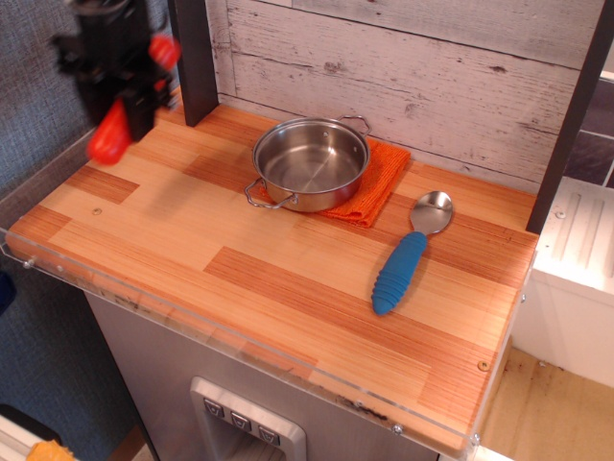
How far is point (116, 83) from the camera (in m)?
0.431
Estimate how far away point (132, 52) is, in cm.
41.9
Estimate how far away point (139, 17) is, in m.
0.413
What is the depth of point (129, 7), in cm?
39.9
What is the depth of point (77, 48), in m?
0.423
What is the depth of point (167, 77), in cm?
40.6
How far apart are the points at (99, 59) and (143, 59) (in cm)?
3.0
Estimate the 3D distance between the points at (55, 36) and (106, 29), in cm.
6.9
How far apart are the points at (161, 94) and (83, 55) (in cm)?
6.1
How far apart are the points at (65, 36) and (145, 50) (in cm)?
6.2
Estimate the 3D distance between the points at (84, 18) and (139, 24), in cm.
3.9
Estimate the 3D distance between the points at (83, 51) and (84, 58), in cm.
0.7
